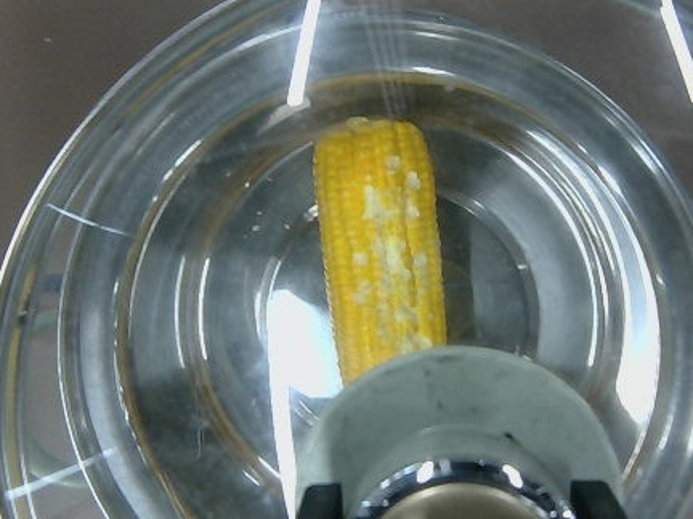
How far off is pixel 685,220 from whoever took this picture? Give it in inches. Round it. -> Around 10 in.
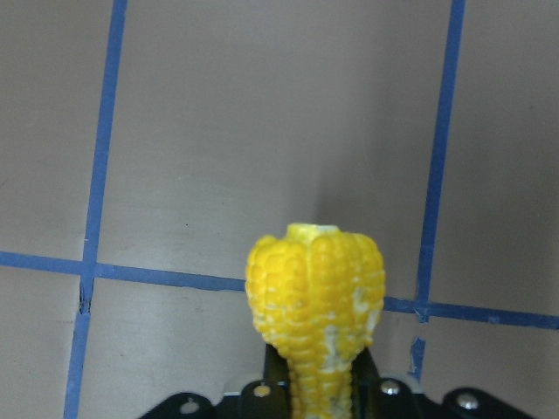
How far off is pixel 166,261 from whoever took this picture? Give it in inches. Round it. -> Around 11 in.
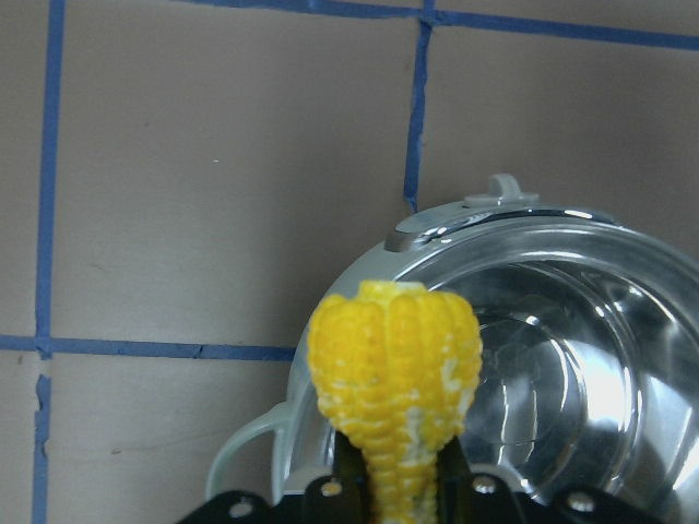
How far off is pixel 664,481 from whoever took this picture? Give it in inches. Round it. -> Around 12 in.
